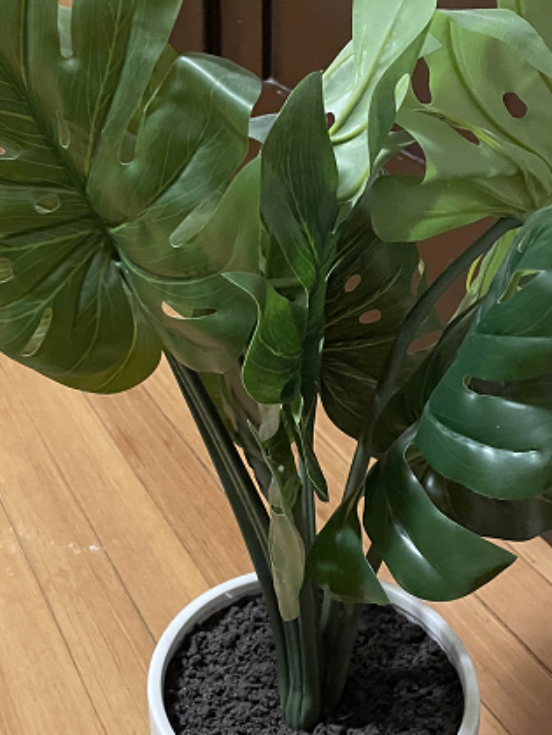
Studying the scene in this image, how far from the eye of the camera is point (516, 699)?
108 cm

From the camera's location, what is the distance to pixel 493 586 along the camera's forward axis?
1.21m

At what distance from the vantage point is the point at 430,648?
2.65 ft

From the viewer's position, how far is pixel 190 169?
532 millimetres

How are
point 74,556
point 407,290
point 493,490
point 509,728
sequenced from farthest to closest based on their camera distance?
point 74,556, point 509,728, point 407,290, point 493,490

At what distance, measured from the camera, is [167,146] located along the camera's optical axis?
20.6 inches

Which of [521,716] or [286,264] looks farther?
[521,716]

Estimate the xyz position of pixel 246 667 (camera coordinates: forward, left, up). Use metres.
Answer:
(0.80, 0.02, -0.22)

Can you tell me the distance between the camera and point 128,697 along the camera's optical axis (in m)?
1.08

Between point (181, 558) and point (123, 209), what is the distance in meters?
0.76

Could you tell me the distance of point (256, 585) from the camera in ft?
2.77

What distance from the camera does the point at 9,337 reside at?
562 mm

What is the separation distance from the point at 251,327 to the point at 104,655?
0.66 metres

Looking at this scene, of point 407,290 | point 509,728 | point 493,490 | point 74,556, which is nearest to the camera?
point 493,490

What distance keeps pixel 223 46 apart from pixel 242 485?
3.76ft

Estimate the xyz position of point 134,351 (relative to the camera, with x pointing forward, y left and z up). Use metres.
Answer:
(0.61, 0.08, 0.01)

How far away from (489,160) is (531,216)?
5 cm

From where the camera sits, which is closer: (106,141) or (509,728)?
(106,141)

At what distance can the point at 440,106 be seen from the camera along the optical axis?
587 millimetres

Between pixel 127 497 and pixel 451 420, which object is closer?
pixel 451 420

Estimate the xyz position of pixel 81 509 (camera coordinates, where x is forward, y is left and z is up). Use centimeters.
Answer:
(132, 24, -17)

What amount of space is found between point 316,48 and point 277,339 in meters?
1.00

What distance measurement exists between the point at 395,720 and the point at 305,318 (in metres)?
0.34
